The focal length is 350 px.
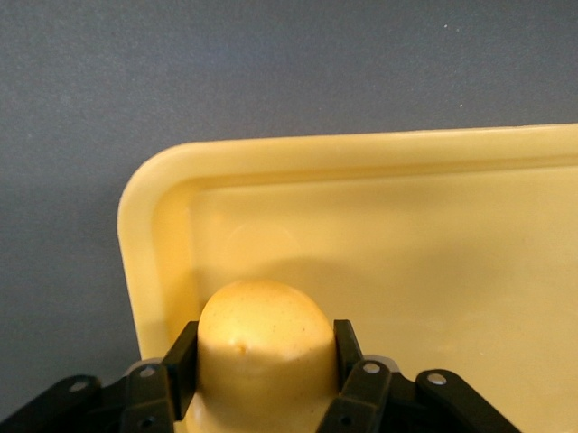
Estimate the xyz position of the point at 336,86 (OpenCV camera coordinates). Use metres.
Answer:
(0.022, -0.067, 0.173)

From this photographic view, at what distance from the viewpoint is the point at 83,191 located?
17.3cm

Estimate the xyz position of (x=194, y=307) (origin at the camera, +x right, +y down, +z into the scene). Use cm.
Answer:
(-5.1, 4.6, 18.3)

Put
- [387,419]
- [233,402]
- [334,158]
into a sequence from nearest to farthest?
[387,419] → [233,402] → [334,158]

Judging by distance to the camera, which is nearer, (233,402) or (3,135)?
(233,402)

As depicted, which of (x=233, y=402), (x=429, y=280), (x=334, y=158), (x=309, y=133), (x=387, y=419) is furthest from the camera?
(x=429, y=280)

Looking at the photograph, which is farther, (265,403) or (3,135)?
(3,135)

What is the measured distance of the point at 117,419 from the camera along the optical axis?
0.10 meters

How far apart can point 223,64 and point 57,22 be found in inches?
2.90

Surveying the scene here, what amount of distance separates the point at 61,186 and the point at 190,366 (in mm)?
111

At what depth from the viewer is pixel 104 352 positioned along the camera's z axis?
0.20 meters

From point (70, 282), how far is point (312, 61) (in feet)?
0.56

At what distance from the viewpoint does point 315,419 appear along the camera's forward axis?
130 mm

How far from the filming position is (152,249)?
15.5 centimetres

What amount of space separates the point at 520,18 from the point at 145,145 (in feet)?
0.65

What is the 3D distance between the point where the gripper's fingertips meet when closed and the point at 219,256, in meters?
0.05

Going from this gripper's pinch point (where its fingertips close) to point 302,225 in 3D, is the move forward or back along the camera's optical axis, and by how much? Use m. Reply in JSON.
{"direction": "forward", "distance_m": 0.019}

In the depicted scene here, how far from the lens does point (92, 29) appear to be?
0.512 feet

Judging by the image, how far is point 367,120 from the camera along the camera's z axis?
179 mm

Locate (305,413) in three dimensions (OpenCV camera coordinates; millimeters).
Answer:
(5, 71, 128)

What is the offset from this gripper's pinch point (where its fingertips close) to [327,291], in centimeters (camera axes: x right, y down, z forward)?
(3.0, -2.3, 3.0)

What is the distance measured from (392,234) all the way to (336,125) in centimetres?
6.5

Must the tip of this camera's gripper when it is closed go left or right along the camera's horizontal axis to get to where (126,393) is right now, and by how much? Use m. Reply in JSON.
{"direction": "left", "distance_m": 0.039}

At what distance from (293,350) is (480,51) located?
6.73 inches

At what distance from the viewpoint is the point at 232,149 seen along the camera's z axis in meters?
0.15

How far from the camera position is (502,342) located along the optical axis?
216 mm

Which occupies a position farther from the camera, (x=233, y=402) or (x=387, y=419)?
(x=233, y=402)
